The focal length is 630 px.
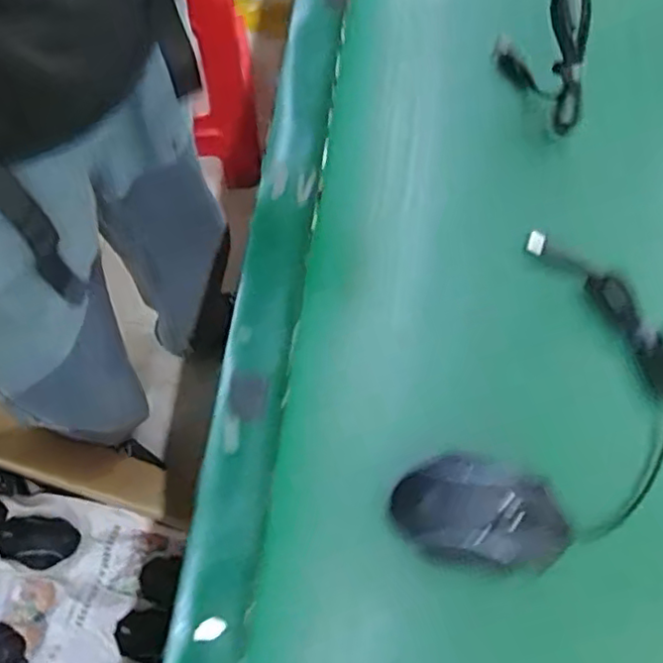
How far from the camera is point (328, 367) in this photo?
65.5 cm

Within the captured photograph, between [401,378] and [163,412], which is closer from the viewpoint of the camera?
[401,378]

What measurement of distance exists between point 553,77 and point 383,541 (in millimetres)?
436

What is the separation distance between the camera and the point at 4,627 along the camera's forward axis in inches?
33.28

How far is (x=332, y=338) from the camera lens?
2.178ft

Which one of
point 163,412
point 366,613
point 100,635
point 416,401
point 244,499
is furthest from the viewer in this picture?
point 163,412

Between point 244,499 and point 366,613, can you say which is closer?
point 244,499

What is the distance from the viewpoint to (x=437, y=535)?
0.421 metres

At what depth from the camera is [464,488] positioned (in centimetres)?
43.5

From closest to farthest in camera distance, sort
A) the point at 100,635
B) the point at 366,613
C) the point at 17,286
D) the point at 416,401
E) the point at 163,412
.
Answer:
1. the point at 17,286
2. the point at 366,613
3. the point at 416,401
4. the point at 100,635
5. the point at 163,412

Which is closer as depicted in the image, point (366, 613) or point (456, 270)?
point (366, 613)

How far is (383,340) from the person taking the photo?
64.9 centimetres

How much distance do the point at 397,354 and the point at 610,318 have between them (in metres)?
0.200

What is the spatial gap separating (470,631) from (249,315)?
31.7 cm

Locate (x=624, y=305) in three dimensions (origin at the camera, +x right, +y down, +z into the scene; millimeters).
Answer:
(230, -19, 514)

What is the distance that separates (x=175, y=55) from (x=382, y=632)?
510 mm

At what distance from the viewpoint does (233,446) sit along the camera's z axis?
446 millimetres

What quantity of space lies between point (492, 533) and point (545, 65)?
0.405 meters

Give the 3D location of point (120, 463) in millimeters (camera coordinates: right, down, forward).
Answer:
(-286, 180, 832)

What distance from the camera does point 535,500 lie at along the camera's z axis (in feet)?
1.445

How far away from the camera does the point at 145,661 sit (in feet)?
2.770

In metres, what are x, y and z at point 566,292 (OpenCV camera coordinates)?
(0.194, -0.031, 0.540)

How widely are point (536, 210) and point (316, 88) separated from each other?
227 mm
